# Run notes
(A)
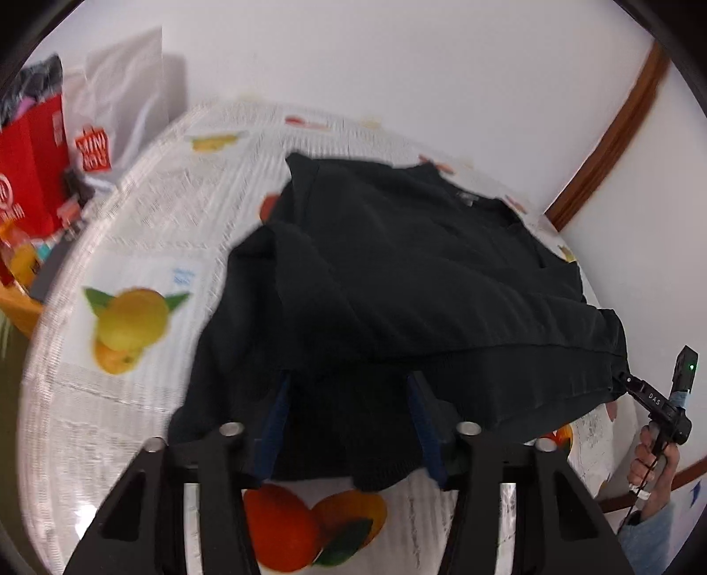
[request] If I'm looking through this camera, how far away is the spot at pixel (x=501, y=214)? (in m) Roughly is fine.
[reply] 0.38
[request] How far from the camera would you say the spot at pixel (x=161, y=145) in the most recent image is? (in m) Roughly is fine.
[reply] 0.23
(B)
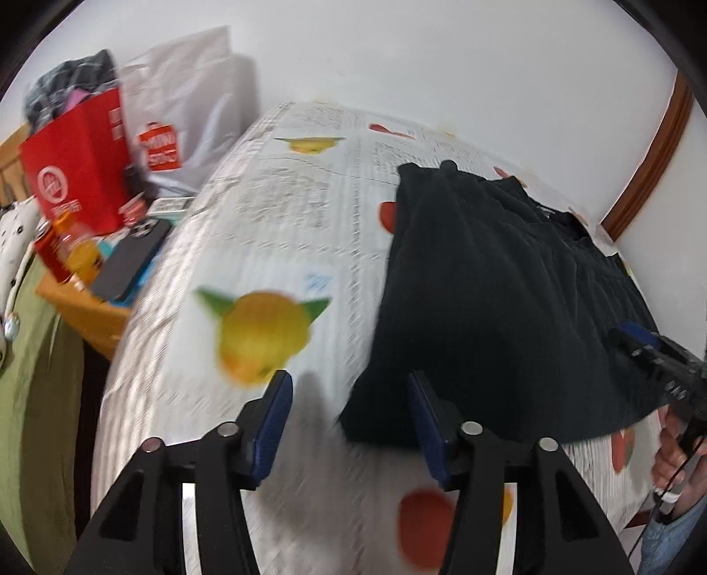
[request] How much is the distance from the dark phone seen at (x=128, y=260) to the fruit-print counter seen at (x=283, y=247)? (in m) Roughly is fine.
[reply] 0.25
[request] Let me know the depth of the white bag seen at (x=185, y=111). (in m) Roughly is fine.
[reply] 0.30
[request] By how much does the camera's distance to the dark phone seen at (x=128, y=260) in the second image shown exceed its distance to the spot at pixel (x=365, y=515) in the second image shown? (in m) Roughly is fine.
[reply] 0.16
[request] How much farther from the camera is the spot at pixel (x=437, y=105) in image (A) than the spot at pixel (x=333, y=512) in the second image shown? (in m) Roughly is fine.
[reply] 0.32
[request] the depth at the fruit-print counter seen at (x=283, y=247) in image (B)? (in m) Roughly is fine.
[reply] 0.19
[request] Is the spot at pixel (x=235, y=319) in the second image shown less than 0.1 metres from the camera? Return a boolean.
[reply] false
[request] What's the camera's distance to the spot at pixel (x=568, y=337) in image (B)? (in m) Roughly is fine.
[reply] 0.17
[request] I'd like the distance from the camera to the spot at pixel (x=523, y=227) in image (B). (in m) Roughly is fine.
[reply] 0.27
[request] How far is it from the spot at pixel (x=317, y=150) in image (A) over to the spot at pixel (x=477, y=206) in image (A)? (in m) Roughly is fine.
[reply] 0.25
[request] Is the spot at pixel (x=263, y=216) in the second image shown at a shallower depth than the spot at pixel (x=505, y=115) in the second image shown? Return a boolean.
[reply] true
